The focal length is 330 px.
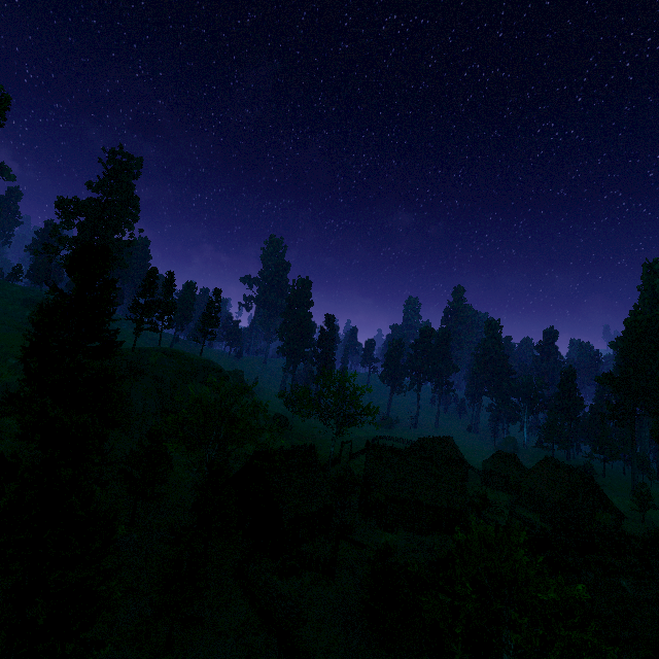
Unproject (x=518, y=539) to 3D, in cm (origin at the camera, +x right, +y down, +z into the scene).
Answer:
(1050, 1165, 1831)

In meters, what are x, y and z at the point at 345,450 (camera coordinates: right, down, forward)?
(3.31, 25.06, 68.25)

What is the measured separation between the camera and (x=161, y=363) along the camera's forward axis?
207 feet

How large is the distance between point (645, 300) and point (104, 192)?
128100 mm

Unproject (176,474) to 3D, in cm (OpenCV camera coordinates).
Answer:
(-1985, 1878, 4278)

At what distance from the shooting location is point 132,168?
71.4 m

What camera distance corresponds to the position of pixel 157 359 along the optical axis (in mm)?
63688

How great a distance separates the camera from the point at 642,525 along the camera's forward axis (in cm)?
5134

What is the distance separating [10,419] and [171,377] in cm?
2286

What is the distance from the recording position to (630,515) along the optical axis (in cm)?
5562

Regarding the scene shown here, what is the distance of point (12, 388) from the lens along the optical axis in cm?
4719

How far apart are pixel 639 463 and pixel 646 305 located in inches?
1457

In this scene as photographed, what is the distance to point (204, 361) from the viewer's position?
70.8 meters

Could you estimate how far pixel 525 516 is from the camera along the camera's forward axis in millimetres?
49312

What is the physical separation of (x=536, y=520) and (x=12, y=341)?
88.8 metres

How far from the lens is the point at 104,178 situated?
68750 mm
